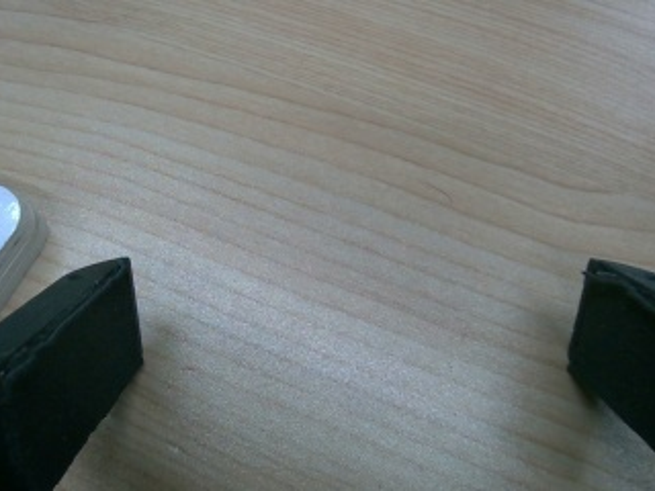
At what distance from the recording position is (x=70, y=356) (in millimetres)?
63

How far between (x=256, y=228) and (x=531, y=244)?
6.7cm

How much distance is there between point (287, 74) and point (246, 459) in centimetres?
10.5

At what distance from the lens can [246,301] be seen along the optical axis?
10.1 cm

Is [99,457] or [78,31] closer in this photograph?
[99,457]

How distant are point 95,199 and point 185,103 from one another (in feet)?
0.125

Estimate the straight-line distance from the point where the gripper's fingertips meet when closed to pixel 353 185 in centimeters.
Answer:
2.5

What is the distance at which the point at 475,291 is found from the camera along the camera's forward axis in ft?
0.341

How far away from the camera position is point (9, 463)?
2.12 inches

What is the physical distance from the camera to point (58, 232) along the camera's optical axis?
0.108 meters

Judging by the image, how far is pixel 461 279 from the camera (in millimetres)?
105

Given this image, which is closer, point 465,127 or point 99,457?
point 99,457

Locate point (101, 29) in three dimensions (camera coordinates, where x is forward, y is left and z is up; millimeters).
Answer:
(141, 73, 70)

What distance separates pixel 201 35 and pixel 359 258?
3.59 inches

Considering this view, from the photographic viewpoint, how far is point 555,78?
0.135 metres

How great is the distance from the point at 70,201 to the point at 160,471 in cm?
7.0

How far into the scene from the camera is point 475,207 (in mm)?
114

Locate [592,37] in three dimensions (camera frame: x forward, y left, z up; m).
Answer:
(0.143, -0.084, 0.066)

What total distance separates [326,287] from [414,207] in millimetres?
31

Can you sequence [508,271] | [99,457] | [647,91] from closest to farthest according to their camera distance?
[99,457]
[508,271]
[647,91]

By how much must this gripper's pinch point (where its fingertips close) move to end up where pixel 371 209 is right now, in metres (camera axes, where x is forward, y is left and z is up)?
(0.000, -0.006, 0.018)

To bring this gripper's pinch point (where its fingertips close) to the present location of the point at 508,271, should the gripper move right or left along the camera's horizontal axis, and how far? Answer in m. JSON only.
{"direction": "right", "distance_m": 0.037}

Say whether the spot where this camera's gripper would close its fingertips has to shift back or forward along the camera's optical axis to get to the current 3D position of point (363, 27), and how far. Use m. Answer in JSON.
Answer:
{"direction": "forward", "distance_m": 0.031}

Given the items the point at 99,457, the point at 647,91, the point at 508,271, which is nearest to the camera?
the point at 99,457

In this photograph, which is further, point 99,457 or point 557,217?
point 557,217

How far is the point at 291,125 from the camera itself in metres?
0.125

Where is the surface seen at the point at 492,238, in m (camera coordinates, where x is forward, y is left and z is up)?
(0.110, -0.040, 0.002)
